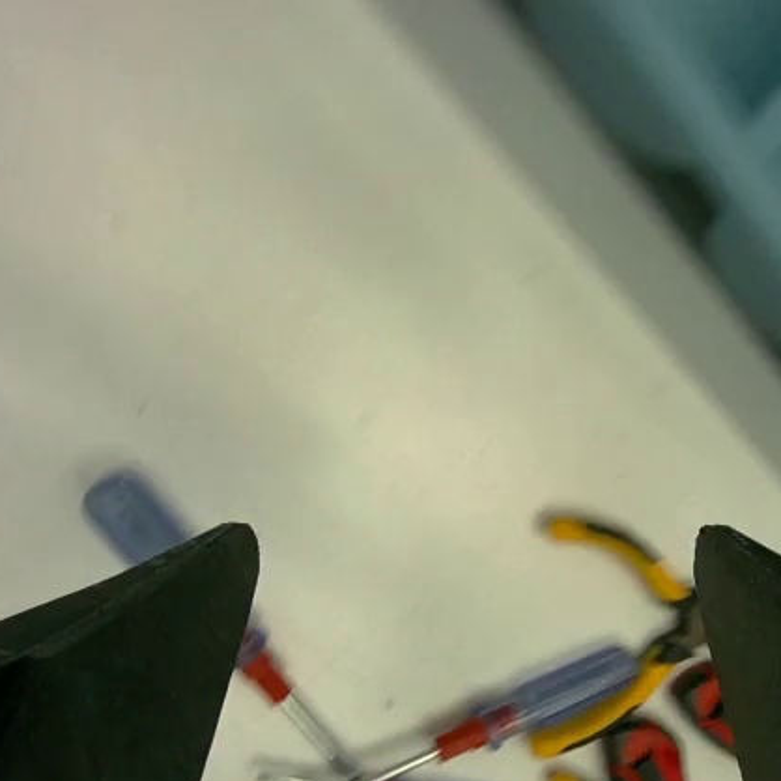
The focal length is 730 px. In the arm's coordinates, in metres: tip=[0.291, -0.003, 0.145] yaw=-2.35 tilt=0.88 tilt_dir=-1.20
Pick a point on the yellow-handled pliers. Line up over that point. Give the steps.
Yellow-handled pliers: pixel (681, 639)
Where the gripper would land: (318, 466)
Error right in the image ≈ 0.171 m
Error up in the image ≈ -0.093 m
Image right, in the arm's axes = (cos(yaw), sin(yaw)) = (cos(-2.35), sin(-2.35)) = (-0.703, -0.711)
Image up, in the arm's axes = (-sin(yaw), cos(yaw)) = (0.711, -0.703)
Move = error right * image right + error up * image up = 0.171 * (-0.703, -0.711) + (-0.093) * (0.711, -0.703) = (-0.186, -0.056) m
Target = tip + move = (0.291, -0.003) + (-0.186, -0.056) = (0.105, -0.059) m
Length of the move = sqrt((-0.186)^2 + (-0.056)^2) = 0.194 m
Already lined up (within 0.02 m)? 0.194 >= 0.02, so no
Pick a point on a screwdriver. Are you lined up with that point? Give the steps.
Screwdriver: pixel (548, 699)
Where the gripper would land: (318, 466)
Error right in the image ≈ 0.096 m
Error up in the image ≈ -0.107 m
Image right, in the arm's axes = (cos(yaw), sin(yaw)) = (cos(-2.35), sin(-2.35)) = (-0.703, -0.711)
Image up, in the arm's axes = (-sin(yaw), cos(yaw)) = (0.711, -0.703)
Move = error right * image right + error up * image up = 0.096 * (-0.703, -0.711) + (-0.107) * (0.711, -0.703) = (-0.144, 0.007) m
Target = tip + move = (0.291, -0.003) + (-0.144, 0.007) = (0.147, 0.004) m
Length of the move = sqrt((-0.144)^2 + 0.007^2) = 0.144 m
Lined up (within 0.02 m)? 0.144 >= 0.02, so no
